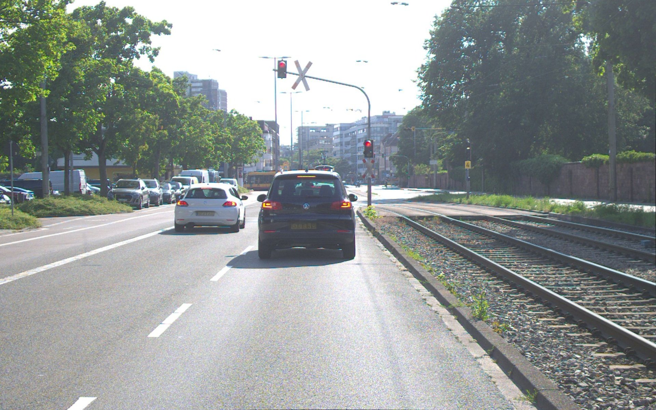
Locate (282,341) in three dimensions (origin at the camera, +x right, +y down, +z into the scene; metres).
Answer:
(-0.39, 1.26, 10.52)

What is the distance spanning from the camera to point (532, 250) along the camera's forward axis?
2453 centimetres

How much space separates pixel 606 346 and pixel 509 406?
126 inches

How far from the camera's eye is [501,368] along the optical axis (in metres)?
9.25

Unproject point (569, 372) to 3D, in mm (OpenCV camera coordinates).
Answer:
(1860, 1307, 8949)

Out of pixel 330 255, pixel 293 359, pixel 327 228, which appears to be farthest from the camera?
pixel 330 255

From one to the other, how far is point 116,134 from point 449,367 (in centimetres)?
6206

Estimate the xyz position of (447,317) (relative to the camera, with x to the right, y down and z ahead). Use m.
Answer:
(1.29, 1.23, 12.40)

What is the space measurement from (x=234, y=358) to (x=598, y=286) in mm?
8515

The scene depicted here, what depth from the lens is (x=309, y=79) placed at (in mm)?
48710

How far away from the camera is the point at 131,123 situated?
2706 inches

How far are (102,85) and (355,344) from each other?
51725 mm

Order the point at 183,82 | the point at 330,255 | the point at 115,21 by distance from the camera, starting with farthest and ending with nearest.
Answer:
the point at 183,82
the point at 115,21
the point at 330,255

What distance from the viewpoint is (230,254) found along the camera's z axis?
22426 millimetres

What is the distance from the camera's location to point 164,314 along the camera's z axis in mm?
12506

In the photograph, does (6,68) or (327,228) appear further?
(6,68)

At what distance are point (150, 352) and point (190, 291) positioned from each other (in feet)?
17.4

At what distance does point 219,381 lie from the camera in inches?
338

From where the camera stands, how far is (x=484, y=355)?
9.92 m

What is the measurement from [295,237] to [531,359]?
1154 centimetres

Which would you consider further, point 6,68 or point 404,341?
point 6,68

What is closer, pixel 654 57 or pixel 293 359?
pixel 293 359

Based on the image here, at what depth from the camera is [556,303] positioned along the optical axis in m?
13.8
